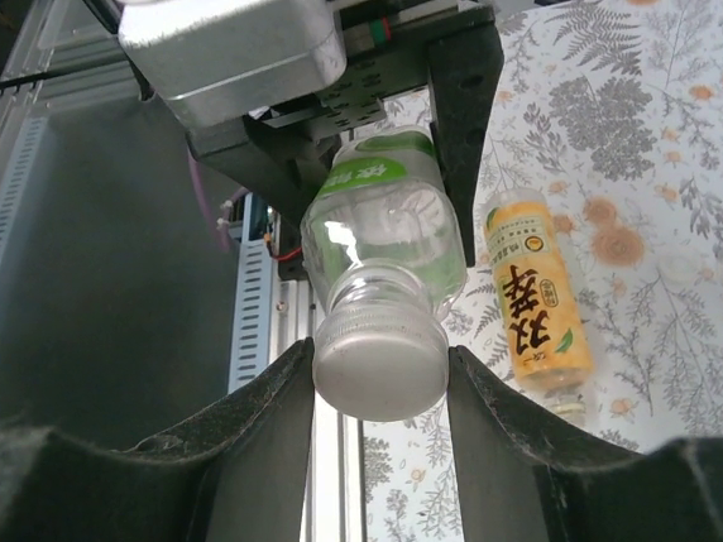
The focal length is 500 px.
(1) Along its longest axis, how long is the yellow label?
A: 0.08 m
B: 0.16 m
Solution: B
(2) Can you tell whether the yellow label is broader than 0.03 m?
A: No
B: Yes
Solution: B
(3) farther from camera: the yellow label or the white cap?
A: the yellow label
B: the white cap
Solution: A
(4) What is the distance between the camera and the aluminium rail?
A: 1.40 m
B: 0.77 m
C: 0.42 m
Solution: C
